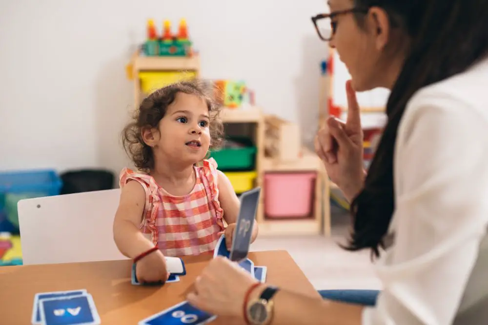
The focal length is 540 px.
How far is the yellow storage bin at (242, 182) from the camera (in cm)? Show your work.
Opposite edges: (224, 173), (256, 173)
Physical size ~ 20.0 cm
Size in the image = 256 - 224 = 32 px
Distance = focal length * physical size / size in the image = 540 * 20.0 / 32 = 337.5 cm
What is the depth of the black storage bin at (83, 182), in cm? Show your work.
Opposite edges: (62, 182), (114, 177)
Physical size ~ 33.9 cm
Size in the image = sqrt((114 - 62)**2 + (182 - 177)**2) = 52 px
Distance = focal length * physical size / size in the image = 540 * 33.9 / 52 = 352.0 cm
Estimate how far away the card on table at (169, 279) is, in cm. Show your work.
Opposite edges: (131, 268), (179, 281)
Physical size ~ 10.1 cm
Size in the image = sqrt((179 - 131)**2 + (281 - 268)**2) = 50 px
Distance = focal length * physical size / size in the image = 540 * 10.1 / 50 = 109.1 cm
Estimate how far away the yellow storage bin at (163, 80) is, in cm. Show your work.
Opposite edges: (138, 78), (196, 77)
Physical size ~ 34.1 cm
Size in the image = sqrt((196 - 138)**2 + (78 - 77)**2) = 58 px
Distance = focal length * physical size / size in the image = 540 * 34.1 / 58 = 317.5 cm
